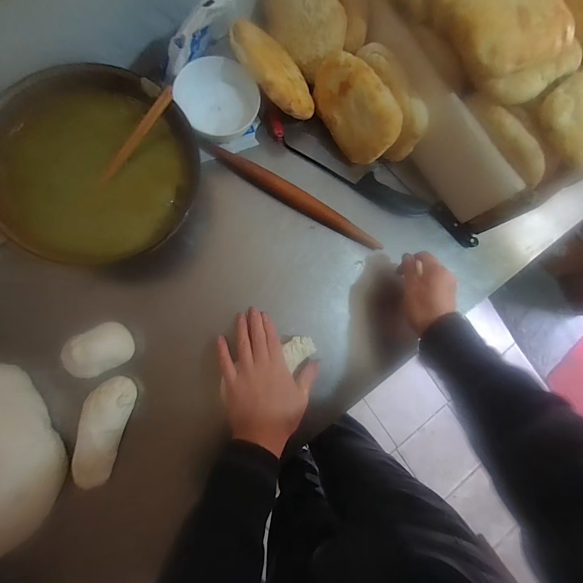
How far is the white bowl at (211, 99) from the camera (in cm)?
43.5
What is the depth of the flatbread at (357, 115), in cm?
44.1
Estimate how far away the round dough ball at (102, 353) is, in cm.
38.1
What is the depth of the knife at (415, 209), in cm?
49.8
